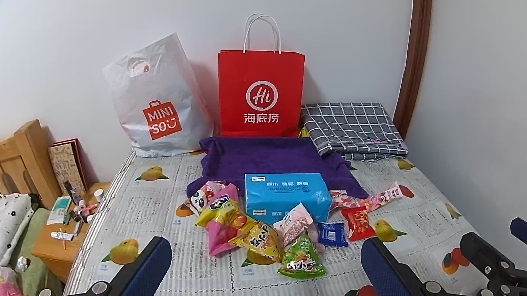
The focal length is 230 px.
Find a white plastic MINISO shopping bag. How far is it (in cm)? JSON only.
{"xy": [162, 113], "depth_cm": 52.1}
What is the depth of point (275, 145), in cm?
63.8
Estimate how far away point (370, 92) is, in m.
0.74
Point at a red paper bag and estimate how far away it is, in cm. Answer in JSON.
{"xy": [261, 84], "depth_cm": 55.8}
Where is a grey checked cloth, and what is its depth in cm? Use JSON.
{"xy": [360, 131], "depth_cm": 67.9}
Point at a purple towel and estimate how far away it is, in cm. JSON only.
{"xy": [230, 158], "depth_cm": 59.0}
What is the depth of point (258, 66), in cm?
52.9
